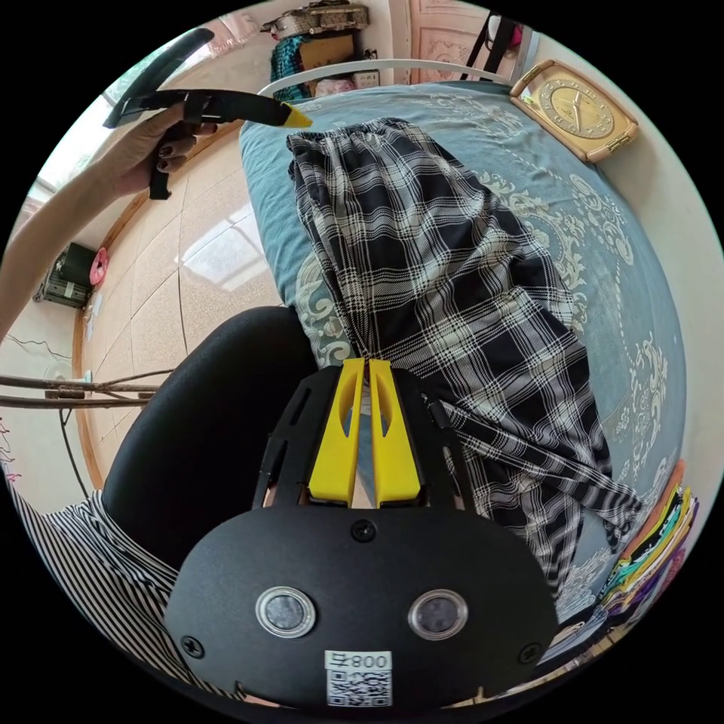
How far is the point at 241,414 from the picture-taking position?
0.581 ft

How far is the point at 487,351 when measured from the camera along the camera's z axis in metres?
0.19

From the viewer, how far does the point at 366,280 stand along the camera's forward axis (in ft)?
0.63

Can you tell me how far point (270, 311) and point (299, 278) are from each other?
1.80 inches

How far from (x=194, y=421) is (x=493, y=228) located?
36.2 centimetres

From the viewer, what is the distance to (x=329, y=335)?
194 millimetres

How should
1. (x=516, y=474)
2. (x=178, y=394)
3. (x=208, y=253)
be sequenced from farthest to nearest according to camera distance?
1. (x=208, y=253)
2. (x=516, y=474)
3. (x=178, y=394)

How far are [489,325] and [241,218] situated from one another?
122.0 centimetres

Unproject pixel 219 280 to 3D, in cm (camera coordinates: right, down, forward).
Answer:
(-67.9, -39.9, 79.4)

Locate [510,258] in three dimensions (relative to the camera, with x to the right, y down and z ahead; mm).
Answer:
(161, -120, 182)

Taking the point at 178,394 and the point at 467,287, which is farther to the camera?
the point at 467,287

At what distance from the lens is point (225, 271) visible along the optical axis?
79.4cm

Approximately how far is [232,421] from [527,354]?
0.30 meters

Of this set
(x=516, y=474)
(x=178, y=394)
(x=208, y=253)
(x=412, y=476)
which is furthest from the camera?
(x=208, y=253)

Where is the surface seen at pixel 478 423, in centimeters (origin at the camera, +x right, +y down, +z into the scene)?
(10.9, 5.5, 18.3)

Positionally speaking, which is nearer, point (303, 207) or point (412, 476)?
point (412, 476)

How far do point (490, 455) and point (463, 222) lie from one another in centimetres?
25.3

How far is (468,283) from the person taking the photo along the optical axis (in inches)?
7.50

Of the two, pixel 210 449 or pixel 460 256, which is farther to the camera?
pixel 460 256

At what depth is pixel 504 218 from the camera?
0.19 meters

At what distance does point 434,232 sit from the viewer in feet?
0.64

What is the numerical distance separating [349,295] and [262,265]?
819 millimetres

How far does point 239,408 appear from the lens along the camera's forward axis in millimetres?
176
